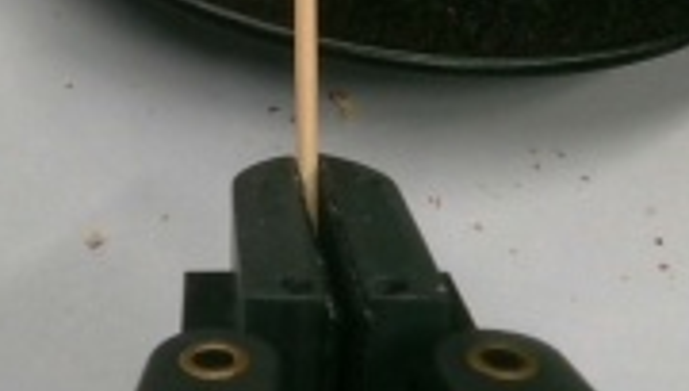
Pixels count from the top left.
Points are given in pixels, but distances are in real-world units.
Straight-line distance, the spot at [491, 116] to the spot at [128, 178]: 7 centimeters.
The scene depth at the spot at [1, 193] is 14 centimeters.
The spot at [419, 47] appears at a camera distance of 15 centimeters.
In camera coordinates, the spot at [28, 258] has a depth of 14 centimeters.
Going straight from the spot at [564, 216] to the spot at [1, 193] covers 10 centimeters.
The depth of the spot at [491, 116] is 17 centimeters.
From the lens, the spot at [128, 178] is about 15 centimeters away.
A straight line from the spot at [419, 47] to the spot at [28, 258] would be 8 centimeters long.
